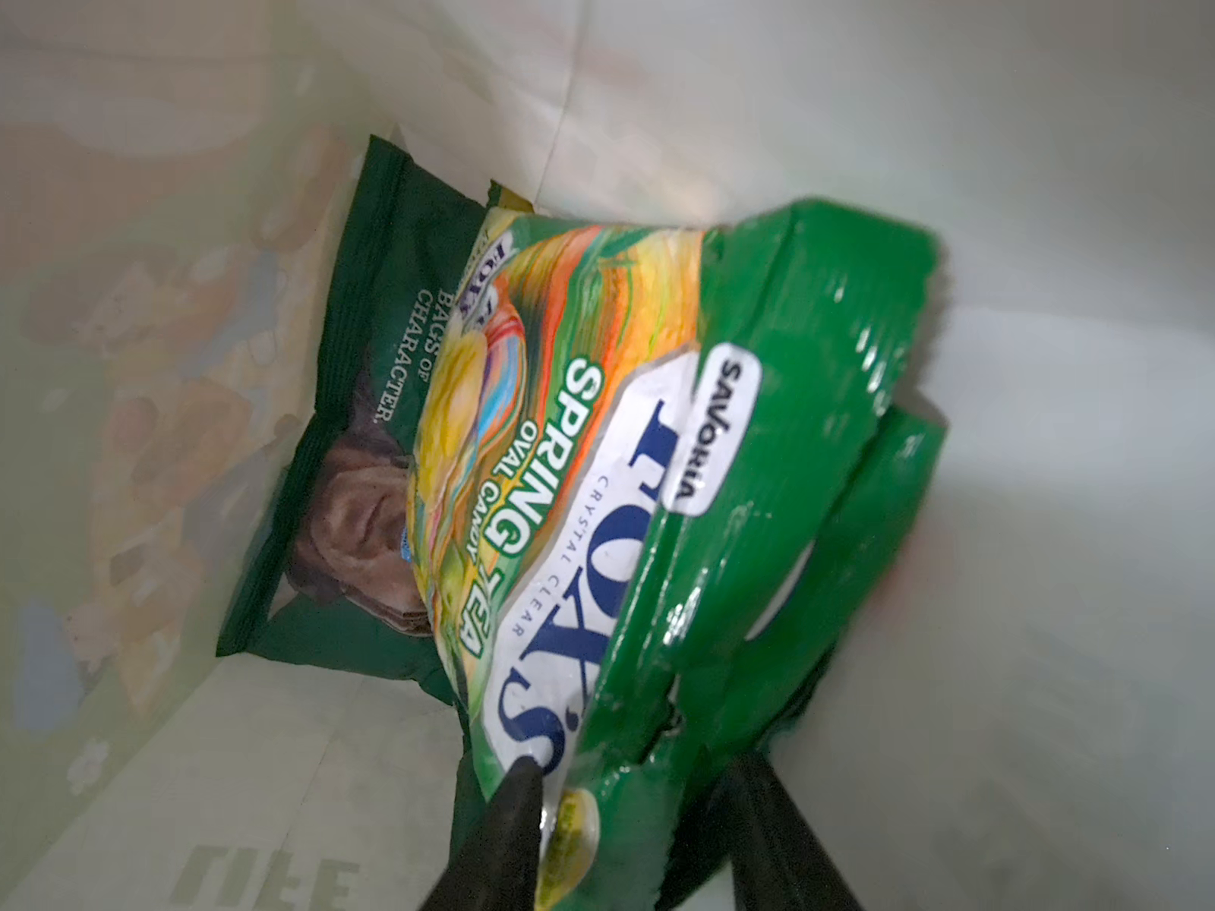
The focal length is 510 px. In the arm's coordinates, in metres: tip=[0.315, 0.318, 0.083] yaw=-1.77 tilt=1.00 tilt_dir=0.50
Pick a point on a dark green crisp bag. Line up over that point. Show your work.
Dark green crisp bag: pixel (350, 440)
Going straight down, the gripper lands at: (644, 771)
Gap right in the image ≈ -0.133 m
Gap up in the image ≈ 0.083 m
Image right, in the arm's axes = (cos(yaw), sin(yaw)) = (cos(-1.77), sin(-1.77)) = (-0.198, -0.980)
Image up, in the arm's axes = (-sin(yaw), cos(yaw)) = (0.980, -0.198)
Move = gap right × image right + gap up × image up = -0.133 × (-0.198, -0.980) + 0.083 × (0.980, -0.198) = (0.108, 0.114) m
Goal = tip + move = (0.315, 0.318) + (0.108, 0.114) = (0.423, 0.432) m
Distance to move = √(0.108² + 0.114²) = 0.157 m
Lined up before the move (within 0.02 m)? 0.157 ≥ 0.02, so no
